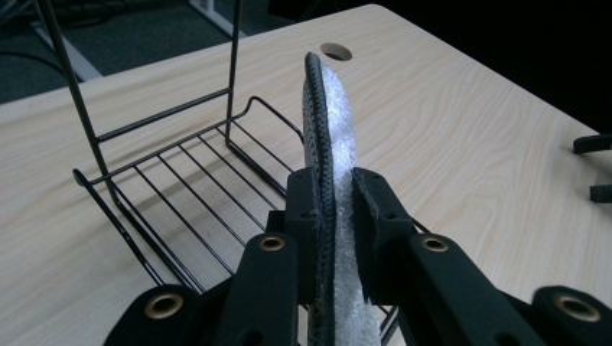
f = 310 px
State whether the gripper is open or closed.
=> Closed on a held item
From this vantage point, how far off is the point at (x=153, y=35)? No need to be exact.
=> 148 cm.
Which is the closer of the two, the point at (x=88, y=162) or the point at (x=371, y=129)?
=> The point at (x=88, y=162).
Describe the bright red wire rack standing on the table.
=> The wire rack on the table is black, not red.
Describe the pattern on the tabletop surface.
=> The tabletop has a light wood-grain pattern.
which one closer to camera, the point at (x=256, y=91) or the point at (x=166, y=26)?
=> The point at (x=256, y=91).
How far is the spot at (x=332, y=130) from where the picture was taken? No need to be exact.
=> 12 cm.
